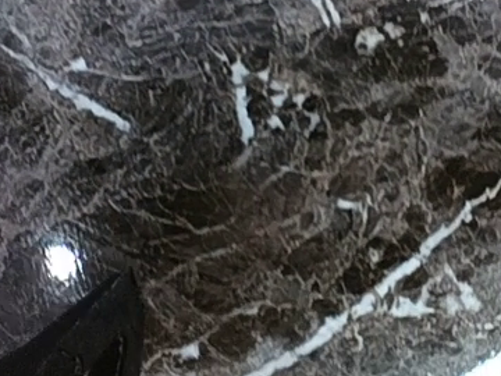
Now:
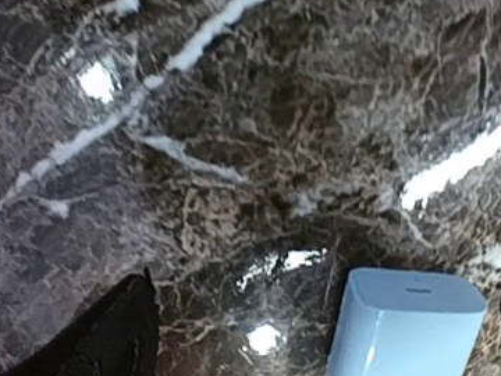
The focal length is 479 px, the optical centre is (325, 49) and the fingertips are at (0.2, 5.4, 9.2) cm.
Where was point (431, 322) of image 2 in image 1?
out of view
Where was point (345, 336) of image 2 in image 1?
out of view
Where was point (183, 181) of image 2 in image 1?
out of view
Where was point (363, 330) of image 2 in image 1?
out of view
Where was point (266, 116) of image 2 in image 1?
out of view
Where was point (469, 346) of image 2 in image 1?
out of view
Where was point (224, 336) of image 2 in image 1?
out of view
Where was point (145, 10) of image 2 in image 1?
[203, 359]
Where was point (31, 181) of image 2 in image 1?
out of view
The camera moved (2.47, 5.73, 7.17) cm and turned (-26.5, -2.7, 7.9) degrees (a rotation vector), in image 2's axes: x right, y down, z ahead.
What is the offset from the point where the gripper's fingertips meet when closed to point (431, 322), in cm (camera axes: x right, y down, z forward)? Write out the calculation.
Match in image 1: out of view, so can't triangulate
Estimated depth ≈ 11.7 cm
Right of the camera ≈ 3.0 cm
Down from the camera ≈ 7.6 cm
From the fingertips = (right, down, depth) - fingertips = (3.0, 7.6, 11.7) - (0.2, 5.4, 9.2) = (2.8, 2.2, 2.5) cm
Is that point where the fingertips would close? no
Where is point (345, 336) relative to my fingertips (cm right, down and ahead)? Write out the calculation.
Match in image 1: out of view, so can't triangulate
Estimated depth ≈ 12.4 cm
Right of the camera ≈ 0.6 cm
Down from the camera ≈ 8.5 cm
From the fingertips = (right, down, depth) - fingertips = (0.6, 8.5, 12.4) - (0.2, 5.4, 9.2) = (0.4, 3.1, 3.2) cm
Is that point where the fingertips would close? no
